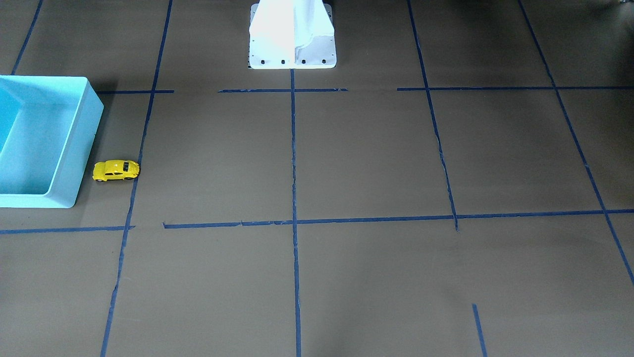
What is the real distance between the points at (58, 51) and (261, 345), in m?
1.018
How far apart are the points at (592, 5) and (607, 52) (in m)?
0.213
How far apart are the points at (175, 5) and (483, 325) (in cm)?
127.0
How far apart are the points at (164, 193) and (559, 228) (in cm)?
98.8
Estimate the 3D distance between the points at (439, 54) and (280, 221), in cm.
72.5
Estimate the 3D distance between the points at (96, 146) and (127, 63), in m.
0.284
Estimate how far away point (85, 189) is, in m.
0.844
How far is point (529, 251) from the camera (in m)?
0.829
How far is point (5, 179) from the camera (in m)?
0.844
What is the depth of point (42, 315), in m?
0.729
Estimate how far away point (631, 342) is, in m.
0.752
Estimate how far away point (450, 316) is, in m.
0.757
